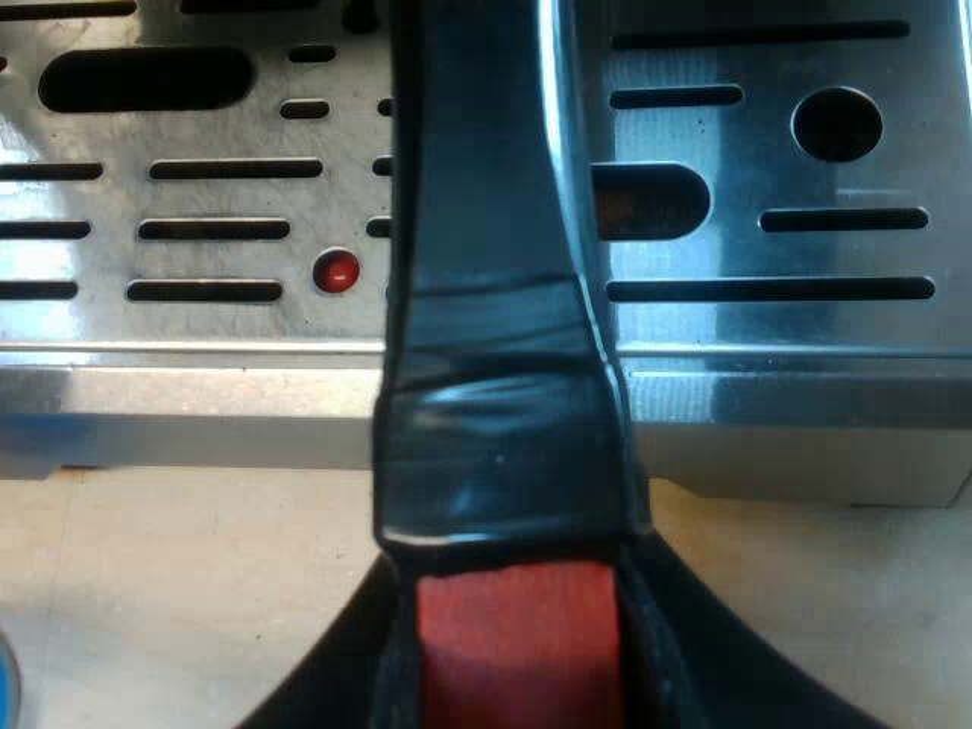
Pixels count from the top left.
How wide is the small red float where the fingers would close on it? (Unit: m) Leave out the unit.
0.011

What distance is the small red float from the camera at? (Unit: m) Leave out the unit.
0.212

